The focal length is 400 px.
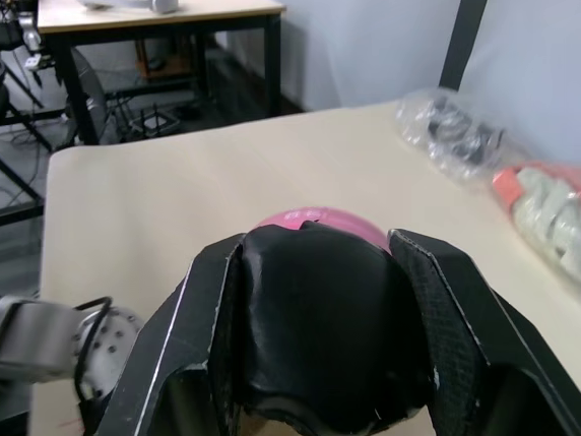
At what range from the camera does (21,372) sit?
289 mm

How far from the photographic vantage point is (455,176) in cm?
66.7

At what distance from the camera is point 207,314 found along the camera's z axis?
6.3 centimetres

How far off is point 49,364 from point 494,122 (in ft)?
2.392

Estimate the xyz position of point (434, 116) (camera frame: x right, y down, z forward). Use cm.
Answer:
(26.4, -18.7, 73.4)

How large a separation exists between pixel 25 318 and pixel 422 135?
2.217ft

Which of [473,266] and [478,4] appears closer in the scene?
[473,266]

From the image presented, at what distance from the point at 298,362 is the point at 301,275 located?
0.017 metres

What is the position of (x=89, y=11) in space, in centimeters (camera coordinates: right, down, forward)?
(-64.0, -65.7, 123.2)

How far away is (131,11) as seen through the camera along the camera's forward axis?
1256mm

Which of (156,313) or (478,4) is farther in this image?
(478,4)

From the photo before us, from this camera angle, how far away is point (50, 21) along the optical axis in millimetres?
1136

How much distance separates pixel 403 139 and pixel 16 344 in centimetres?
69.9

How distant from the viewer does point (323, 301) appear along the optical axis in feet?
0.241

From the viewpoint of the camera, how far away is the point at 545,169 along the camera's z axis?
0.602 meters

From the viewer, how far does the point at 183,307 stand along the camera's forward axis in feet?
0.213

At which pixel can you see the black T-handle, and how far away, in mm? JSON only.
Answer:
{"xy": [322, 324], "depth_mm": 71}

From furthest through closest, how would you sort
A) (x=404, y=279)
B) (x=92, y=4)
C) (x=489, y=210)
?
(x=92, y=4)
(x=489, y=210)
(x=404, y=279)
